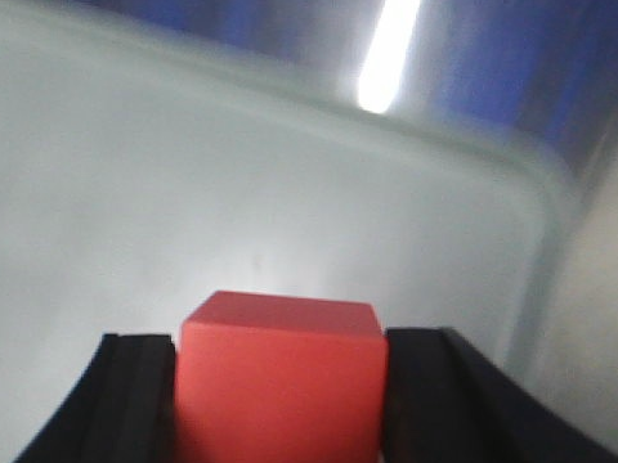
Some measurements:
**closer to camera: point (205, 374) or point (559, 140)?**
point (205, 374)

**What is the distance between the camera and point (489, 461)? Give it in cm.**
about 8.7 cm

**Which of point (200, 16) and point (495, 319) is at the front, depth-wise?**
point (495, 319)

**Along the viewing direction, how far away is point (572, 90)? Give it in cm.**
about 28.8 cm

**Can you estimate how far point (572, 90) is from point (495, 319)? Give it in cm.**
about 10.9 cm

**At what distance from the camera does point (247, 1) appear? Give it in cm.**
about 31.1 cm

